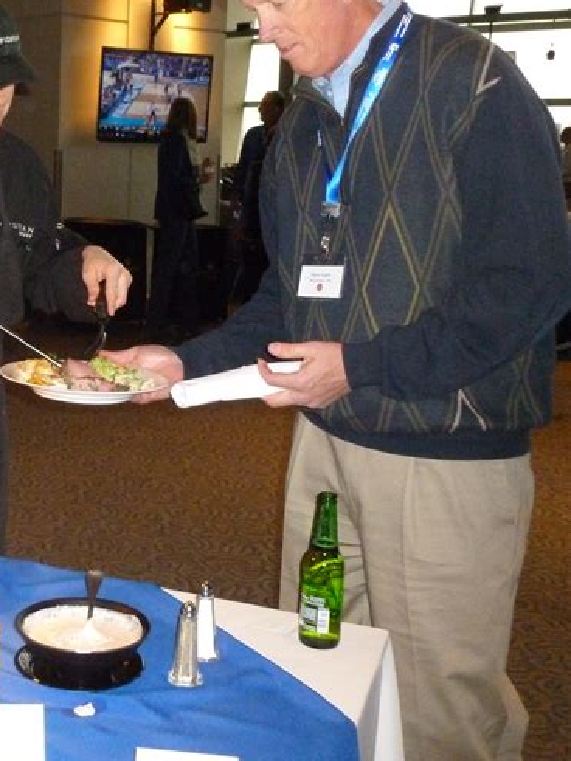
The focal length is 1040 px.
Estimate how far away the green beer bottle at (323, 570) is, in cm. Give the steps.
Edge pixels: (324, 491), (319, 649)
True size ≈ 21.6 cm
Size in the image = sqrt((324 - 319)^2 + (649 - 491)^2) = 158 px
Depth = focal length * true size / size in the image = 1040 * 21.6 / 158 = 142.2 cm
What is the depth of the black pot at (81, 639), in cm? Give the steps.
Edge pixels: (15, 628), (149, 628)
True size ≈ 15.0 cm
Size in the image = 149 - 15 = 134 px
Depth = focal length * true size / size in the image = 1040 * 15.0 / 134 = 116.4 cm
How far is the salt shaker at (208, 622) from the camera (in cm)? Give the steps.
Edge pixels: (206, 582), (207, 662)
True size ≈ 9.7 cm
Size in the image = sqrt((207 - 206)^2 + (662 - 582)^2) = 80 px
Depth = focal length * true size / size in the image = 1040 * 9.7 / 80 = 126.1 cm
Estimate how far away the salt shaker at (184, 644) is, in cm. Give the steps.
Edge pixels: (185, 601), (185, 687)
True size ≈ 9.9 cm
Size in the image = 687 - 601 = 86 px
Depth = focal length * true size / size in the image = 1040 * 9.9 / 86 = 119.7 cm
